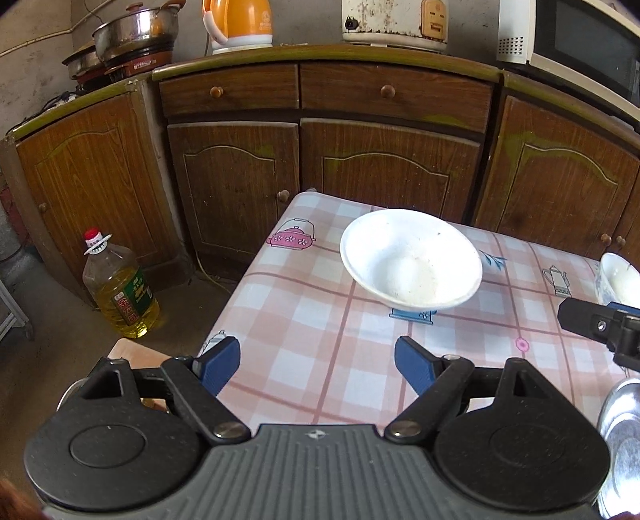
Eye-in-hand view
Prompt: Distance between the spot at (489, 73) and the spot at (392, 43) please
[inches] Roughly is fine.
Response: 10

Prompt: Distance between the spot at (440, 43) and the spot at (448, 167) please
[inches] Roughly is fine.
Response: 13

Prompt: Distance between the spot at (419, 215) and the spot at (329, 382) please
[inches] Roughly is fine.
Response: 9

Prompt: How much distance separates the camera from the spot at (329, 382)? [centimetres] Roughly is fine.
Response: 25

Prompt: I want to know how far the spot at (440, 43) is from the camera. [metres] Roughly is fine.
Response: 0.50

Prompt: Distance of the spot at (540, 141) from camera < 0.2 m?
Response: no

